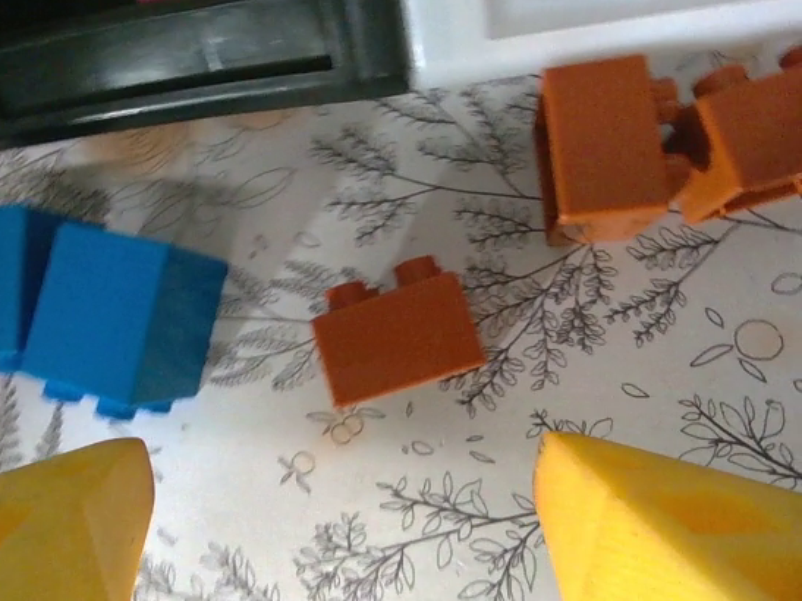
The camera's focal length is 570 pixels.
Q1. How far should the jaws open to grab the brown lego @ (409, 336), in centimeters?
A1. About 1.9cm across.

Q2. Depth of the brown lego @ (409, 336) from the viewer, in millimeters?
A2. Looks like 113mm.

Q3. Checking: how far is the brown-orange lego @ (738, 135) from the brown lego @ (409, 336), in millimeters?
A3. 70mm

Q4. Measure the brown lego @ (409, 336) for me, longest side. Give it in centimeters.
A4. around 3.1cm

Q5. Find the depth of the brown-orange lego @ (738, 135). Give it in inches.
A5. About 4.0in.

